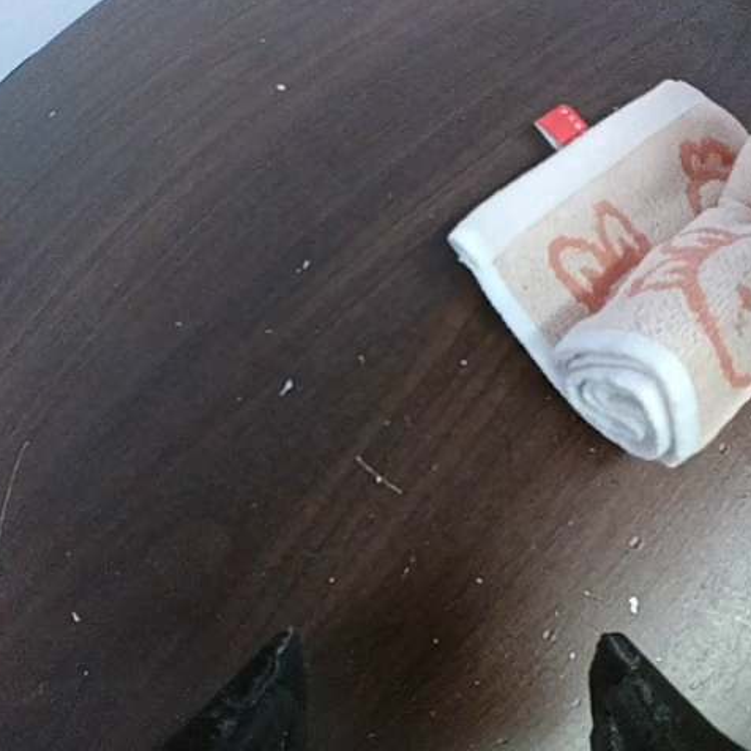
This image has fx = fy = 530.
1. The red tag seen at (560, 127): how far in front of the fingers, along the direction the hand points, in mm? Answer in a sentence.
For the fingertips to be even with the red tag seen at (560, 127), the arm must advance 160 mm.
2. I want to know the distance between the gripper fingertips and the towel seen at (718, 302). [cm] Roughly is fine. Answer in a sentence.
The separation between the fingertips and the towel seen at (718, 302) measures 10 cm.
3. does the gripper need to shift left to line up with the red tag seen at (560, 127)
no
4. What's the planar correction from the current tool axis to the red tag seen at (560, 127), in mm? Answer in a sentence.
To center the red tag seen at (560, 127) on the tool axis, the gripper moves 46 mm to the right and 104 mm up.
